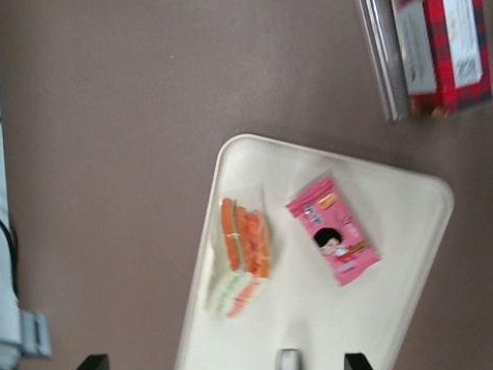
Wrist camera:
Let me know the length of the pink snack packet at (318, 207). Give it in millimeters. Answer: 112 mm
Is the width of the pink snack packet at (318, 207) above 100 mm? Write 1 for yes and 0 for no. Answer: 0
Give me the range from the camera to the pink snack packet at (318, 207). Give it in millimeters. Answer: 427 mm
